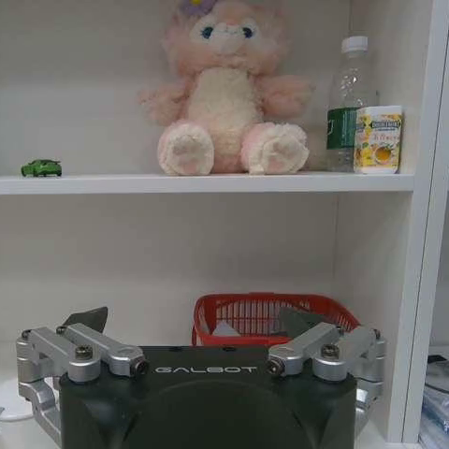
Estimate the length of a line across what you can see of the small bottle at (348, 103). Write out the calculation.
True size ≈ 4.9 cm
Opposite edges: (329, 101), (367, 106)
Size in the image = √((367 - 329)² + (106 - 101)²) = 38 px
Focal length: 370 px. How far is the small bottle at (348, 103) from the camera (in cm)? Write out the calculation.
Distance = focal length · true size / size in the image = 370 · 4.9 / 38 = 47.7 cm
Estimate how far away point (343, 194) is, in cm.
63.4
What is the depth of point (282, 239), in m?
0.681
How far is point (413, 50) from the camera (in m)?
0.417
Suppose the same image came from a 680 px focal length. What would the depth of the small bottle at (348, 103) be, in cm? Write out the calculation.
Distance = focal length · true size / size in the image = 680 · 4.9 / 38 = 87.7 cm
